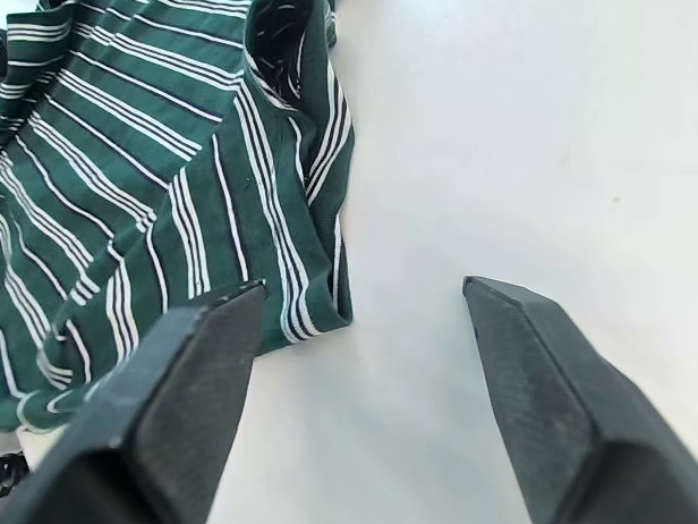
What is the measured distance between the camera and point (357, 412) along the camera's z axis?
11.0 cm

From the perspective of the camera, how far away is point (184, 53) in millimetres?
195

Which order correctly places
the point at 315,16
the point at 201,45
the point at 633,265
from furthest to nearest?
the point at 201,45 > the point at 315,16 > the point at 633,265

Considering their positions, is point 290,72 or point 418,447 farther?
point 290,72

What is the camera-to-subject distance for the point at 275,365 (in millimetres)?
128

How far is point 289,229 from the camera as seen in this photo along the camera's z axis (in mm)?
131

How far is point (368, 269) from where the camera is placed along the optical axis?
0.12 meters

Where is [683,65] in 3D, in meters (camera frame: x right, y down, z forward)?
(0.092, -0.054, 0.093)

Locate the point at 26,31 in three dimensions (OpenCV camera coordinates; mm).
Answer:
(-228, -163, 247)

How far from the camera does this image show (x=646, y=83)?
0.10m

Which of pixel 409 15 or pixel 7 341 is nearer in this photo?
pixel 409 15

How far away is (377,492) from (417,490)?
0.045ft

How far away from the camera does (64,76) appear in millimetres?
264

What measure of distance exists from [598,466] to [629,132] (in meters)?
0.09

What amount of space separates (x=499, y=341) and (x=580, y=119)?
73mm

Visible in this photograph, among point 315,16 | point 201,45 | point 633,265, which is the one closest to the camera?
point 633,265

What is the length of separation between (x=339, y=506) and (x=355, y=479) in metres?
0.01

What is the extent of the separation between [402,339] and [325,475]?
52 mm

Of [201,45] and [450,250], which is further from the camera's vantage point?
[201,45]

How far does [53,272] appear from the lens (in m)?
0.21

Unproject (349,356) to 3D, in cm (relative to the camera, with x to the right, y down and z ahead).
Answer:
(0.0, 3.2, 11.6)

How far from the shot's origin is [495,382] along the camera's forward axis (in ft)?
0.25

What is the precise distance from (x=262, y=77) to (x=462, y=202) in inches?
3.63
